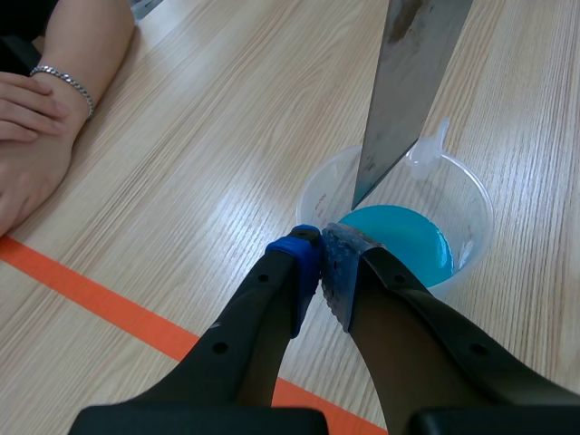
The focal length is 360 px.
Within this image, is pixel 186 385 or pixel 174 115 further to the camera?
pixel 174 115

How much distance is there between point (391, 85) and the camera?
89mm

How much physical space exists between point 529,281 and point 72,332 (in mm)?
322

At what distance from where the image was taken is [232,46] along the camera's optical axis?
0.438 m

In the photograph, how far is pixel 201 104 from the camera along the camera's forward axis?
1.264 ft

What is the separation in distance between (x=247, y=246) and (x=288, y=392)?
0.110 metres

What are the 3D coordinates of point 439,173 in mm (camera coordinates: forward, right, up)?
(197, 81, 28)

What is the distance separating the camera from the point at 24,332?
270 mm

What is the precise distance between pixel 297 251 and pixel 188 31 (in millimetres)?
484

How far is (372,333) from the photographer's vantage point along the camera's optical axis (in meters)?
0.088

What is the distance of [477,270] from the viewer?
0.780 ft

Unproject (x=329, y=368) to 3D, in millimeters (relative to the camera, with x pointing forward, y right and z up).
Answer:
(220, 23, -89)

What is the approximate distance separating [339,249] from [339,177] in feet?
0.394

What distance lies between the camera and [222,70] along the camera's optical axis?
1.357 feet

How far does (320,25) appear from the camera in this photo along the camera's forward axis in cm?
43.0

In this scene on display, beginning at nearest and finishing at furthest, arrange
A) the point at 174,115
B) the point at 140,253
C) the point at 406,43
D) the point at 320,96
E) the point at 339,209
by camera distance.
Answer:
the point at 406,43 → the point at 339,209 → the point at 140,253 → the point at 320,96 → the point at 174,115

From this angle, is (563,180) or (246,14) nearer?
(563,180)

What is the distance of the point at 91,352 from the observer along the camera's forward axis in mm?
252

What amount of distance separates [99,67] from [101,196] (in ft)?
0.599

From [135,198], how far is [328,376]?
23.1 centimetres

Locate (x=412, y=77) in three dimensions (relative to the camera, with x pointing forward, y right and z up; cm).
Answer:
(9.4, 3.2, 3.9)

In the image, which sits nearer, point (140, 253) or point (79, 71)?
point (140, 253)

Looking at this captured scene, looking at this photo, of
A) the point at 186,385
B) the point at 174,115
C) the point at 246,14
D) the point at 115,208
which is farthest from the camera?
the point at 246,14
